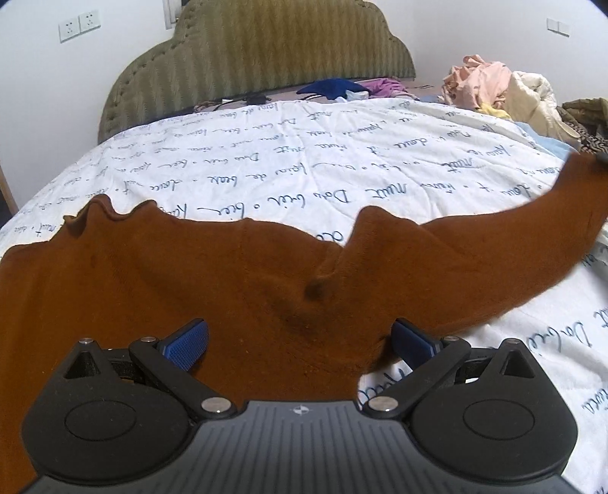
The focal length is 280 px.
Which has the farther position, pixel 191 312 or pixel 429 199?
pixel 429 199

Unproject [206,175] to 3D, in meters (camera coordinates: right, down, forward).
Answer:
(-0.110, -0.092, 0.310)

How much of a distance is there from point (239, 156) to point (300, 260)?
0.214 metres

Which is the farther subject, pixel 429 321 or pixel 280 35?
pixel 280 35

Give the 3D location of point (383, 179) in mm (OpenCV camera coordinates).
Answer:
(85, -77, 278)

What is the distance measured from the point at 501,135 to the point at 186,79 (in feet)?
3.531

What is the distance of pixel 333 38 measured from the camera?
46.96 inches

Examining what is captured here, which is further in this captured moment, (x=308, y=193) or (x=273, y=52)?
(x=273, y=52)

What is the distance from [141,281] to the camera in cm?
18.3

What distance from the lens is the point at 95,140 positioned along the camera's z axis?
819 millimetres

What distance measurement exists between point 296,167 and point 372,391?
25.1 centimetres

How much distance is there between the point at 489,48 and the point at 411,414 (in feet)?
7.250

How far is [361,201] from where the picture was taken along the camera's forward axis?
0.829ft

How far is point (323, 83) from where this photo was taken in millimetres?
971

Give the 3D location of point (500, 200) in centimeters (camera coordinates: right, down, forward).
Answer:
(20.3, -5.5, 23.5)

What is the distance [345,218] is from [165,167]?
25.1 centimetres

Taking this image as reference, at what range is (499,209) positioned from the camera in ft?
0.738

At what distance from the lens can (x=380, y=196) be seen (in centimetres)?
25.5

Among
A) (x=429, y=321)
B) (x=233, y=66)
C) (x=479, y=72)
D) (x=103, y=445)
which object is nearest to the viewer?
(x=103, y=445)

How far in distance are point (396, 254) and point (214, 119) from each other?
43.9 centimetres

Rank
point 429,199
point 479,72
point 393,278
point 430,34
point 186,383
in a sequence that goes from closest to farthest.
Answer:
point 186,383 → point 393,278 → point 429,199 → point 479,72 → point 430,34

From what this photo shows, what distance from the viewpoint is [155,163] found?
0.344 meters

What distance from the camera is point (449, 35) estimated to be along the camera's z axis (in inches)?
53.70
